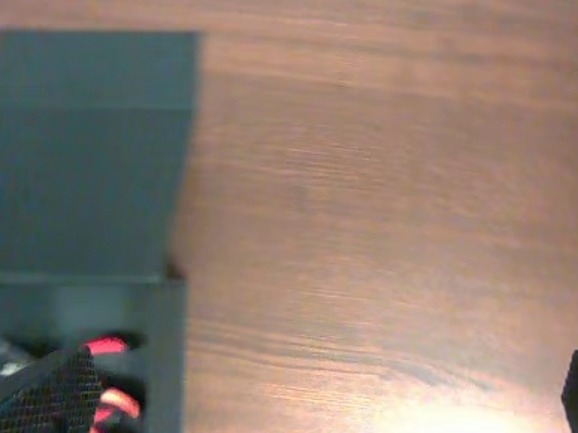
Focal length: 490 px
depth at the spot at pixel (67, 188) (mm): 425
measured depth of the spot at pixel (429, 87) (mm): 473
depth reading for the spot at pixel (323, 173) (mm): 467
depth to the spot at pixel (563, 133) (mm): 462
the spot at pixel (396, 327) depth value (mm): 449
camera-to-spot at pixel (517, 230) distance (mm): 453
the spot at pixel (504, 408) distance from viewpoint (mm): 437
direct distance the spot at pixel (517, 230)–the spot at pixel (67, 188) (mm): 410
